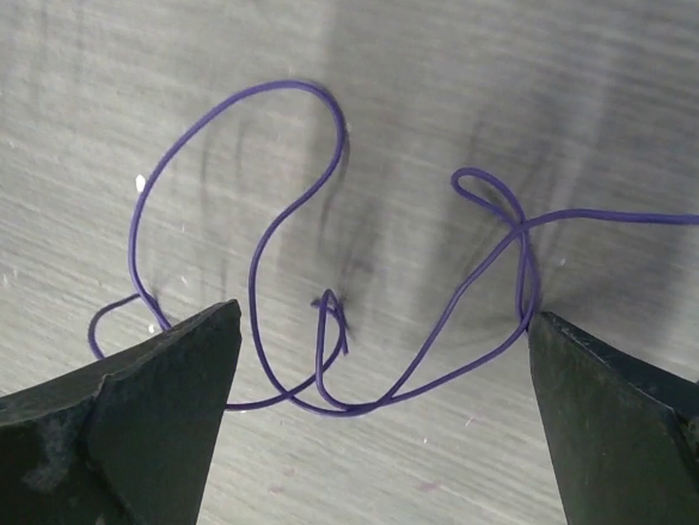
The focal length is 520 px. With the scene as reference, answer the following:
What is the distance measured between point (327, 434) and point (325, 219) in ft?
0.293

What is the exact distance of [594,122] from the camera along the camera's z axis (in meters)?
0.120

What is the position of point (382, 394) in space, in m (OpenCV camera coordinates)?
(0.012, 0.046, 0.182)

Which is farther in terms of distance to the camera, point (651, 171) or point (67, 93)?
point (67, 93)

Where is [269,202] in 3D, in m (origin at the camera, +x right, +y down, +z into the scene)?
(-0.025, -0.019, 0.167)

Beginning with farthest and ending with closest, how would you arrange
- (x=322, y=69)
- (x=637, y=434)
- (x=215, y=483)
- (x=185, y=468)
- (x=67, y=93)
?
(x=215, y=483) → (x=67, y=93) → (x=322, y=69) → (x=185, y=468) → (x=637, y=434)

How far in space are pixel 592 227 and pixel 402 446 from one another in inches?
4.18

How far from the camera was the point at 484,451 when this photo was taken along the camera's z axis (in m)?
0.175

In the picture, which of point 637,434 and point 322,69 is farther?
point 322,69

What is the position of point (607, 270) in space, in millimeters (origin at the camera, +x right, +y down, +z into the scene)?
(69, 2, 133)

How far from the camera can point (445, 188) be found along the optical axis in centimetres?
14.2

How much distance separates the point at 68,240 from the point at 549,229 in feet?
0.593

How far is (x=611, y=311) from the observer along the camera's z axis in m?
0.137

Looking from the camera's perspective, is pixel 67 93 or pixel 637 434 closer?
pixel 637 434

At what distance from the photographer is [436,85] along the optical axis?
131mm

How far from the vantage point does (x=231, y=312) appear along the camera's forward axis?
146 millimetres

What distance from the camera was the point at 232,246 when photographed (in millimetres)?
181

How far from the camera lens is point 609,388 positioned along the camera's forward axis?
9.0cm

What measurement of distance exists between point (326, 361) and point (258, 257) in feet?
0.144

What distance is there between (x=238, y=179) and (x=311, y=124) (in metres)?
0.033

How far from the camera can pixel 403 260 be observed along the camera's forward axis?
15.6cm

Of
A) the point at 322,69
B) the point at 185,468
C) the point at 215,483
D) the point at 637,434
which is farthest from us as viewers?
the point at 215,483

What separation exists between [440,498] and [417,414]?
39 millimetres
